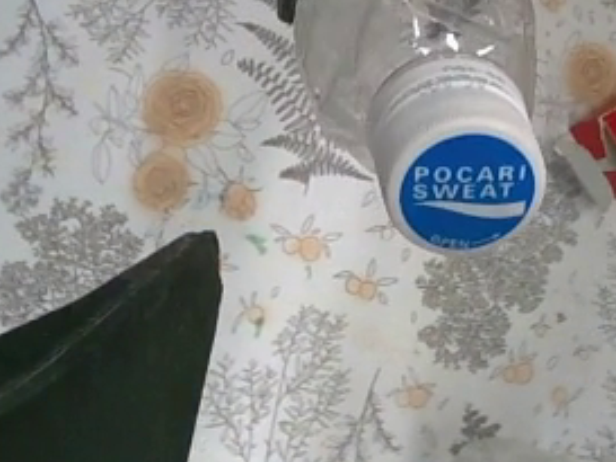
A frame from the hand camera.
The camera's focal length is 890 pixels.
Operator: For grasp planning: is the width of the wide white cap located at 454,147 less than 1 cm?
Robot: no
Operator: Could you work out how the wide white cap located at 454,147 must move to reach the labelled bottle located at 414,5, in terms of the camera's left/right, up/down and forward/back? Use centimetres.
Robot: left by 0.7, up by 2.8, forward by 2.6
